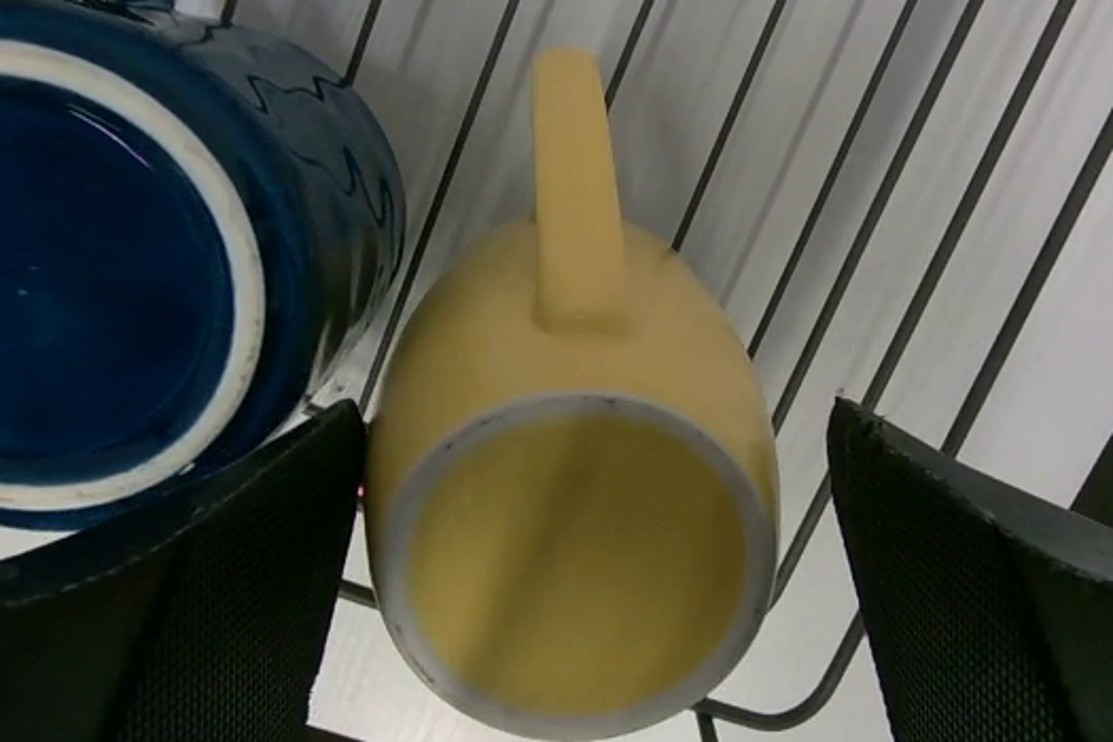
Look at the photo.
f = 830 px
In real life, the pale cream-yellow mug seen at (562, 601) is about 12.0 centimetres long.
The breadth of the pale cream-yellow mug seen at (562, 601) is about 5.9 centimetres.
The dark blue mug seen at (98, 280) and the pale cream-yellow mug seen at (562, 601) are 8.3 centimetres apart.
